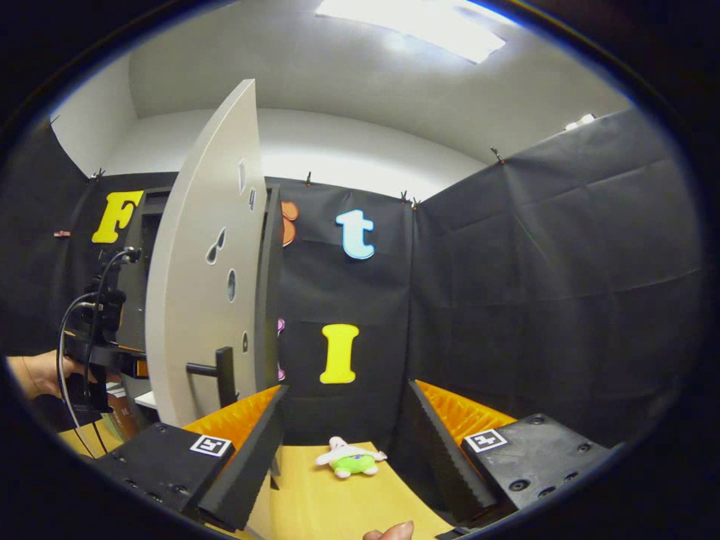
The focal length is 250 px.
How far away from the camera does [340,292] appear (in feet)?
3.272

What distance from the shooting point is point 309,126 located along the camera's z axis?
124.9 cm

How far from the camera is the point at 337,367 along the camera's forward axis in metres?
0.918

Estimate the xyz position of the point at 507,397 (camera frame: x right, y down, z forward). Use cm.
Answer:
(44.8, 42.1, 52.0)

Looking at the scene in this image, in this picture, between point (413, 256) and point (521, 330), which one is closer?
point (521, 330)

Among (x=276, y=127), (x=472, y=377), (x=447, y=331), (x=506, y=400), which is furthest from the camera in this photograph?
(x=276, y=127)

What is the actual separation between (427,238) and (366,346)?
61.3 cm

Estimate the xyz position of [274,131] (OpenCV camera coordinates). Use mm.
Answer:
(-480, -926, 1123)

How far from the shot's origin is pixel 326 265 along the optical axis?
0.997 meters

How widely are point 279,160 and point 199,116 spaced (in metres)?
0.661

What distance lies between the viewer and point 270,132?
3.635 ft

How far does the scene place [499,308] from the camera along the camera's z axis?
652 millimetres

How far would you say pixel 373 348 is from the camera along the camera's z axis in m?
0.996

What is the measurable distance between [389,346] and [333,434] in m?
0.542

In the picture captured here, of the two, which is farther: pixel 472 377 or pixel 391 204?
pixel 391 204

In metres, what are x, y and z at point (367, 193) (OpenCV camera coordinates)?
(0.044, -0.447, 1.174)

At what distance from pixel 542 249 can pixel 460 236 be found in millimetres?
367

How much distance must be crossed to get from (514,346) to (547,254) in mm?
310

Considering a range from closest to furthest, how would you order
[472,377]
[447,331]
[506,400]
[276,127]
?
[506,400] < [472,377] < [447,331] < [276,127]

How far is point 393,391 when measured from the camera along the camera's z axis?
98.1 centimetres

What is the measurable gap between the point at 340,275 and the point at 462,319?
0.533m

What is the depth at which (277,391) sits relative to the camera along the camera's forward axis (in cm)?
13.0
